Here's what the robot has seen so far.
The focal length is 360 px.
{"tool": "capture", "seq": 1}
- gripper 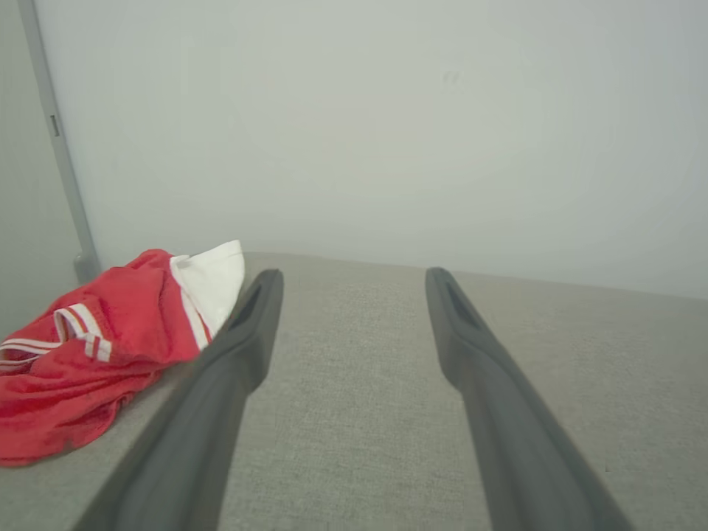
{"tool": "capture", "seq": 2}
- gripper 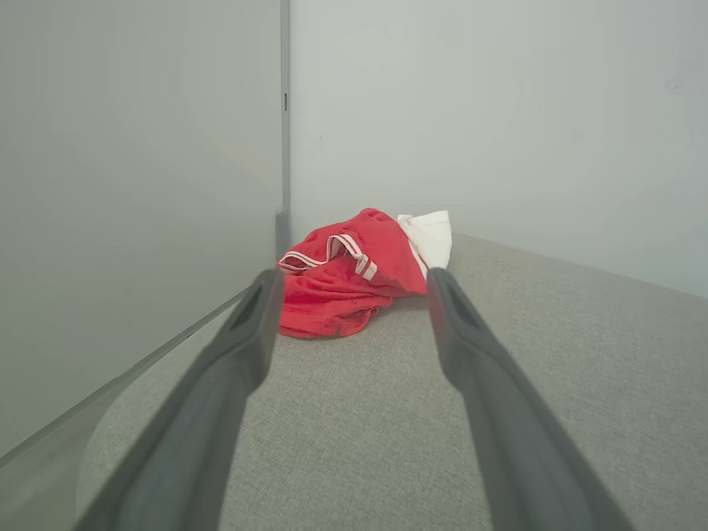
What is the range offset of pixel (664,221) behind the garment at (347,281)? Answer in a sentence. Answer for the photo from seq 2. It's 213 millimeters farther away.
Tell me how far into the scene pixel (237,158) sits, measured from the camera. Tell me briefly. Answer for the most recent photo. Close to 771 millimeters.
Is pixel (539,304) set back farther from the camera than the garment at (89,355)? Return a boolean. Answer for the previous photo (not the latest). True
